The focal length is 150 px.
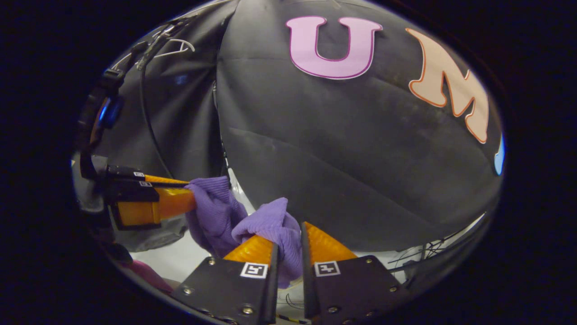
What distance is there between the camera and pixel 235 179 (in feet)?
3.17

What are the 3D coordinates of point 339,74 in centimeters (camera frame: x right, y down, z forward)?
(13.3, -27.4, 28.8)

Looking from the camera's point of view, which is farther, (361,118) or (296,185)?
(296,185)

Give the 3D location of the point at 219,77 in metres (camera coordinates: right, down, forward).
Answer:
(-0.317, -0.455, 0.475)

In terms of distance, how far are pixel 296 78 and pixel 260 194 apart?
69.4 centimetres

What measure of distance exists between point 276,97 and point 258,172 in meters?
0.42

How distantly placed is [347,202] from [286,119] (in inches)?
16.46

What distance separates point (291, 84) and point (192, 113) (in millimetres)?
475

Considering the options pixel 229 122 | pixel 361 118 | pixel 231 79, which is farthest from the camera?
pixel 229 122

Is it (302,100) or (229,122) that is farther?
(229,122)

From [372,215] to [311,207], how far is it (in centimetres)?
28.4

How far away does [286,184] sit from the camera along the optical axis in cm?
64.6

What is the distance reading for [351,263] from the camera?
59mm

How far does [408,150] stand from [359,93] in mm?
219

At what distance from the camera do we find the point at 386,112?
281 millimetres

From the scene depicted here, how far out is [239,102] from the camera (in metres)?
0.51

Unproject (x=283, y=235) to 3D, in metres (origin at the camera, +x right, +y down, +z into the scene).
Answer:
(-0.004, 0.063, 0.103)

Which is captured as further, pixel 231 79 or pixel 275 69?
pixel 231 79

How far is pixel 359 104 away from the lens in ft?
1.03

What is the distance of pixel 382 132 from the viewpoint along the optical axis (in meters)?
0.32

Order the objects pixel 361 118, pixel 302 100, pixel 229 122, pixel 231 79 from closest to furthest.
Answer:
pixel 361 118 < pixel 302 100 < pixel 231 79 < pixel 229 122

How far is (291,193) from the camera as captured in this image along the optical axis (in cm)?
66.3

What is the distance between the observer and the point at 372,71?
23.7 centimetres
